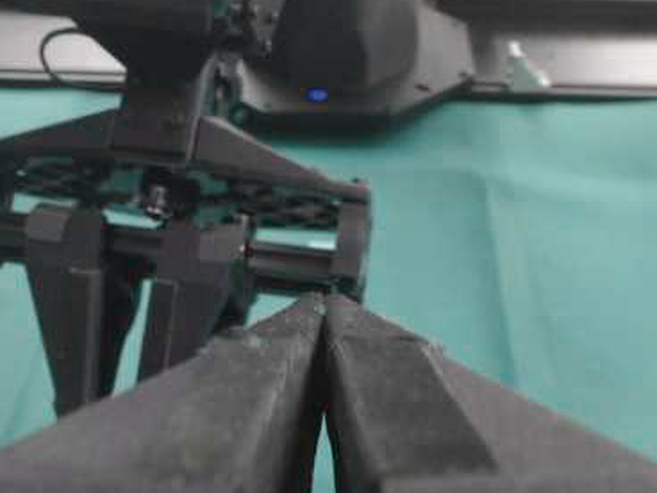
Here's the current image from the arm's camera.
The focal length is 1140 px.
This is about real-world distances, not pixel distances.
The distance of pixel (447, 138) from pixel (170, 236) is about 39.5 cm.
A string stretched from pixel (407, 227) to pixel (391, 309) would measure 7.3 cm.
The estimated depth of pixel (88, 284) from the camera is 32.1 cm.
